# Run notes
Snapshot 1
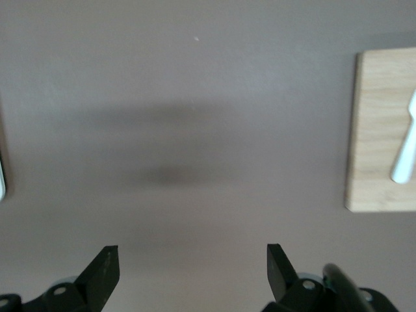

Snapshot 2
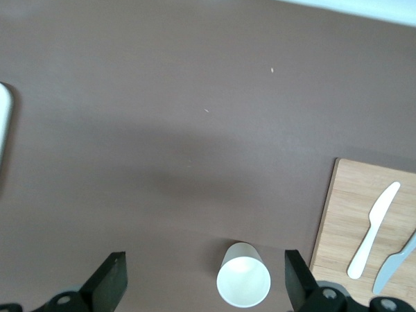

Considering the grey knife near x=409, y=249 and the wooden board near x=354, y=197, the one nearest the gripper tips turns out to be the wooden board.
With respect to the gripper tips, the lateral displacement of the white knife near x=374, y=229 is 10.2 inches right.
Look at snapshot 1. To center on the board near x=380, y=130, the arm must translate right.
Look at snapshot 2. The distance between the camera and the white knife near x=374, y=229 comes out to 17.0 inches.
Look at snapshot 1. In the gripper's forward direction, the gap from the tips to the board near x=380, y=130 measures 8.0 inches.
